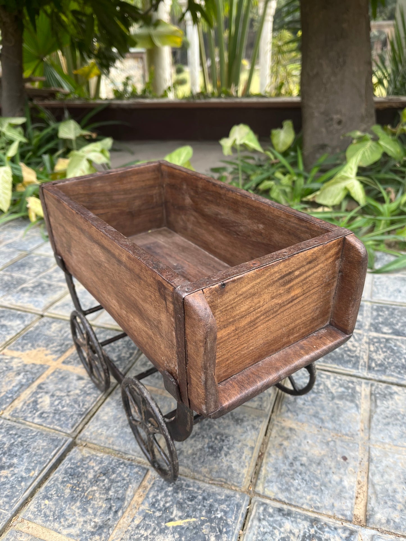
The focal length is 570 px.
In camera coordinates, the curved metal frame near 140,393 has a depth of 442 millimeters.
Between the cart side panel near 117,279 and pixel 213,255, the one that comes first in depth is the cart side panel near 117,279.
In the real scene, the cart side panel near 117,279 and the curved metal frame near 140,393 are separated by 90 millimeters, point to point.
